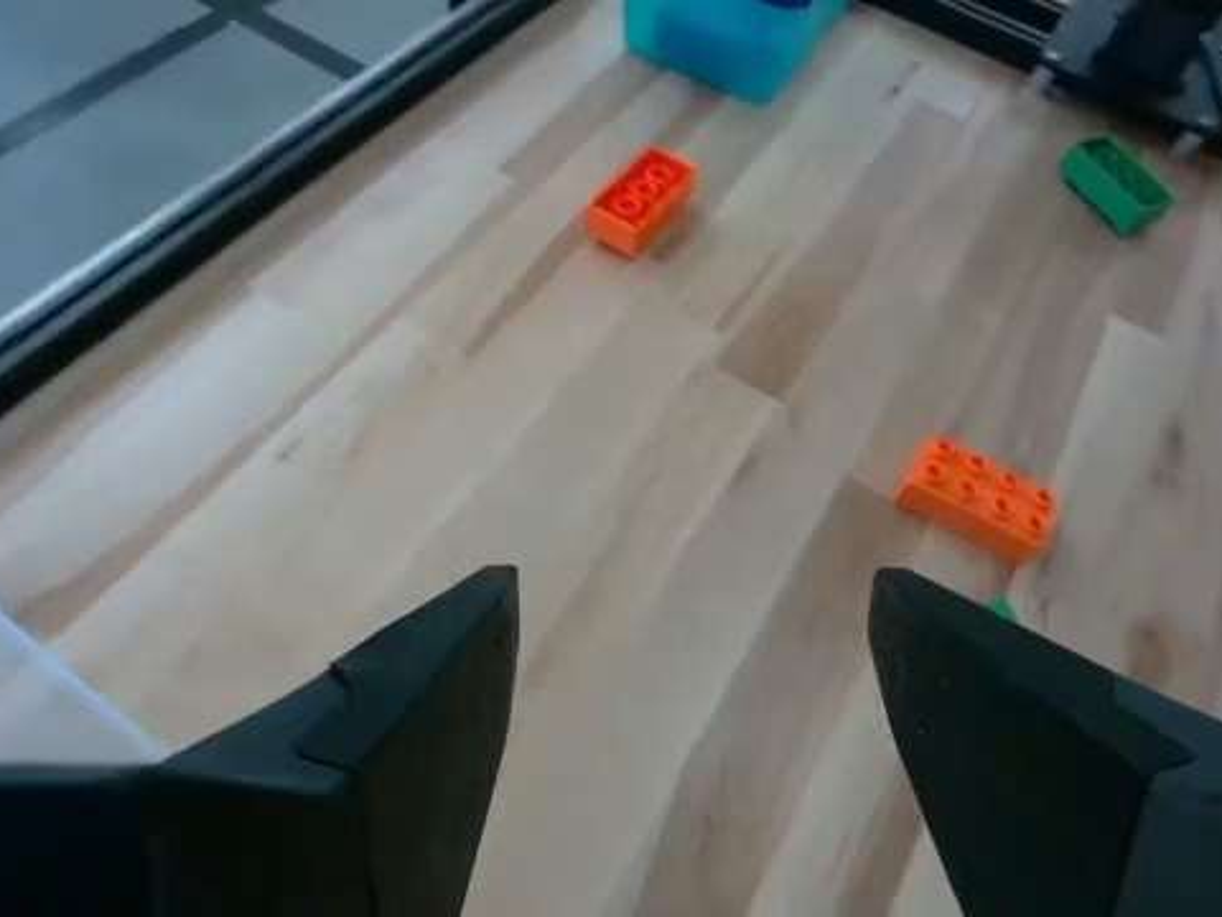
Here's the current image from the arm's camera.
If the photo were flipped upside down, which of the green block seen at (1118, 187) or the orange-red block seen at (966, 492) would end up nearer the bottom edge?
the green block

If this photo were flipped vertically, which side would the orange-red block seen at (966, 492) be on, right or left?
right

